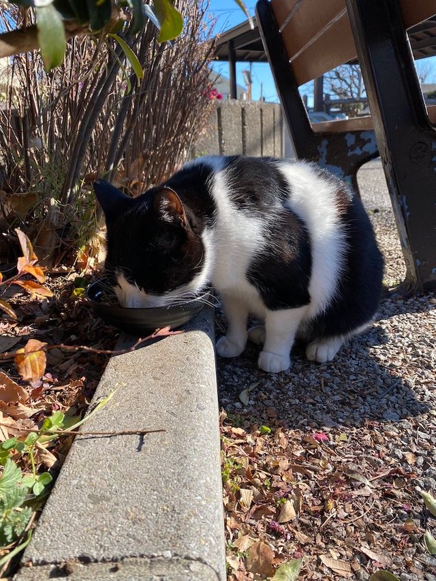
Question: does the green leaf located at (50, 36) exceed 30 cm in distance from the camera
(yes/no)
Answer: Yes

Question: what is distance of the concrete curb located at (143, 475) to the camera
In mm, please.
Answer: 657

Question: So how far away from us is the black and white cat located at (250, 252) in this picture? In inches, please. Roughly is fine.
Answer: 38

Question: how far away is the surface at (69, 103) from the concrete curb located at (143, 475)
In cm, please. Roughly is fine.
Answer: 76

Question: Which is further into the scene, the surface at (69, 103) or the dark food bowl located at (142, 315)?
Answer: surface at (69, 103)

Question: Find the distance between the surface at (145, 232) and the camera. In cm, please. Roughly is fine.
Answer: 91

